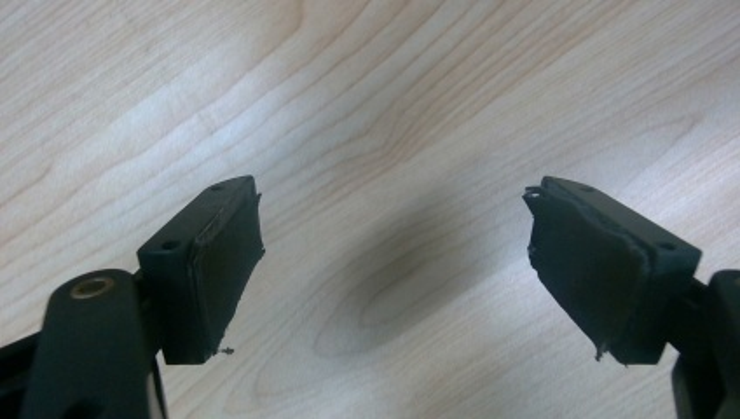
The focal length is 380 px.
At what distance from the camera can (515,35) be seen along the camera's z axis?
152mm

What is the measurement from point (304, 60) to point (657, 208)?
152 millimetres

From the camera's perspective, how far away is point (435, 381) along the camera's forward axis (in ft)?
0.488

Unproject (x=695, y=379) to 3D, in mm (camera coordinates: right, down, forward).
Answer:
(56, 29, 64)

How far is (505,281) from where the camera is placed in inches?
5.84

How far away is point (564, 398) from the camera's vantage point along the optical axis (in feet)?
0.476

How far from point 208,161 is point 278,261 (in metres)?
0.051

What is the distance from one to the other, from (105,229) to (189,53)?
0.084 m

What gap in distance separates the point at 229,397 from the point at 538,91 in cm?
17.6

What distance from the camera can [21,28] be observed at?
168mm

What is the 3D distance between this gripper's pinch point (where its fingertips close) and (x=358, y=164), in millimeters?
50

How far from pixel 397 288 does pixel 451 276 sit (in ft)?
0.072

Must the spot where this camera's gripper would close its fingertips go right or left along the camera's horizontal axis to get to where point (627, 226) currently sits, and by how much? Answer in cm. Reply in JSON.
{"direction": "right", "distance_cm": 4.7}

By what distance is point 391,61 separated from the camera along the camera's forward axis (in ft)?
0.510

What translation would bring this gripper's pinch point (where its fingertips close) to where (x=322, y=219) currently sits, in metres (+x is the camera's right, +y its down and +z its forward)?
(-0.024, 0.008, 0.047)

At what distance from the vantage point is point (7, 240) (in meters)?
0.164

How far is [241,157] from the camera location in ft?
0.519

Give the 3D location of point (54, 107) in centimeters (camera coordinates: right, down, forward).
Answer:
(-13.9, -4.5, 16.5)

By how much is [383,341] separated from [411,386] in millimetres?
21

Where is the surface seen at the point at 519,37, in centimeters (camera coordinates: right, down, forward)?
(6.0, -7.0, 15.2)

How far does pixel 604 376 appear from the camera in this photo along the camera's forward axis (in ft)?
0.473

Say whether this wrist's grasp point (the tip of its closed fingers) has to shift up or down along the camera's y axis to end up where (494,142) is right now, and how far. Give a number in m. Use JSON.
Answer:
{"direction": "up", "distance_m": 0.022}
